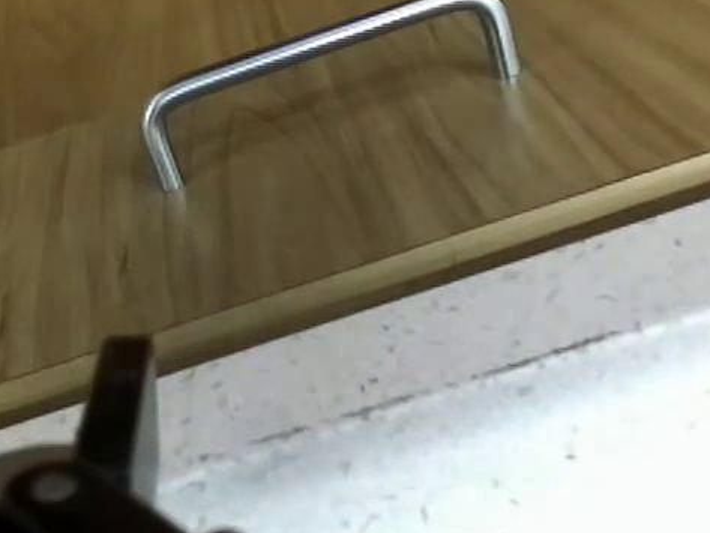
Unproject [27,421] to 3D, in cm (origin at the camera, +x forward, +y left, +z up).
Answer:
(25.9, 7.9, -3.8)

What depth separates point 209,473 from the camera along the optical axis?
0.217m

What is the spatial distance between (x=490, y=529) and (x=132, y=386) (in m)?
0.122

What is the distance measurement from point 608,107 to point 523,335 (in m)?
0.089

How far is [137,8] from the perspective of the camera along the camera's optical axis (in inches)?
24.48

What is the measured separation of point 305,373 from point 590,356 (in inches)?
2.30

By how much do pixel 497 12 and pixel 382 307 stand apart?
10.5cm

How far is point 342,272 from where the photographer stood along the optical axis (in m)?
0.256

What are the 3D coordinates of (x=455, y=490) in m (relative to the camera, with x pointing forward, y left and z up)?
(0.230, -0.020, -0.046)

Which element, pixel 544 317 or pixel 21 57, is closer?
pixel 544 317

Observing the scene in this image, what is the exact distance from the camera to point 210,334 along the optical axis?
0.257 metres

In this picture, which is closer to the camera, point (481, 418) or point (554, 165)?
point (481, 418)

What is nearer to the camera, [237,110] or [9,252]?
[9,252]

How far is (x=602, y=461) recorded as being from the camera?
0.765ft

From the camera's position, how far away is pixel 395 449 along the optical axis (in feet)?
0.728

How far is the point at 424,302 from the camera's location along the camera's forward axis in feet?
0.804

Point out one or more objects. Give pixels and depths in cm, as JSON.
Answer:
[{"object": "drawer handle", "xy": [332, 41], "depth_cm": 31.6}]

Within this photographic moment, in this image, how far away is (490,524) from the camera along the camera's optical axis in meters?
0.236
